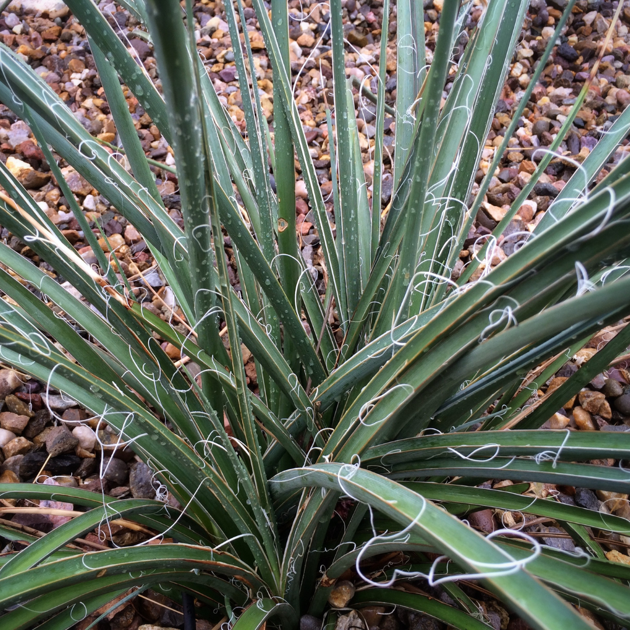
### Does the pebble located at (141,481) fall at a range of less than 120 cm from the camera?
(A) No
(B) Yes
(B)

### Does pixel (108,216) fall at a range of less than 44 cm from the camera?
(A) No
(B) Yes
(A)

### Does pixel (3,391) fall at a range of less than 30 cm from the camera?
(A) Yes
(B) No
(B)

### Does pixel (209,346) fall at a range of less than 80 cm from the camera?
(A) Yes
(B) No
(A)

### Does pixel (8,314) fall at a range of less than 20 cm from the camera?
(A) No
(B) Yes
(A)

